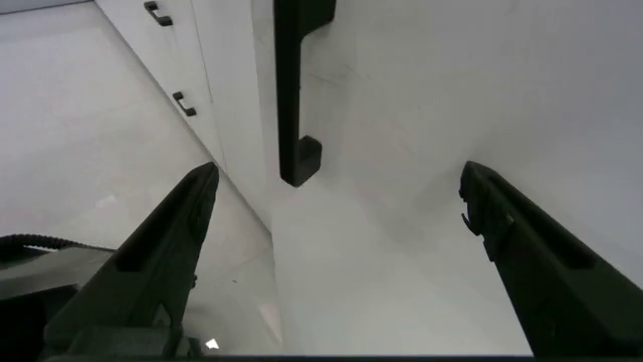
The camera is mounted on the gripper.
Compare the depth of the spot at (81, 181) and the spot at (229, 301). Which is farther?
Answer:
spot at (81, 181)
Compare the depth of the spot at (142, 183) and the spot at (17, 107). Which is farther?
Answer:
spot at (17, 107)
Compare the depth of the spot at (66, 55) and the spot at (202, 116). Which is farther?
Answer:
spot at (66, 55)
